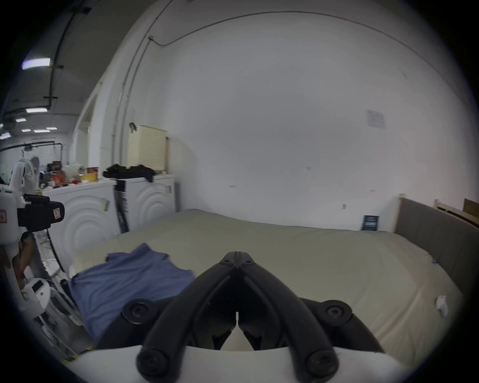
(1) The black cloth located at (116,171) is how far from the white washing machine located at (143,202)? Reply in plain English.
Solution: A straight line from the white washing machine located at (143,202) to the black cloth located at (116,171) would be 39.9 cm long.
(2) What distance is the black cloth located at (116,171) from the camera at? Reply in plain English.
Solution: The estimated depth of the black cloth located at (116,171) from the camera is 91.5 cm.
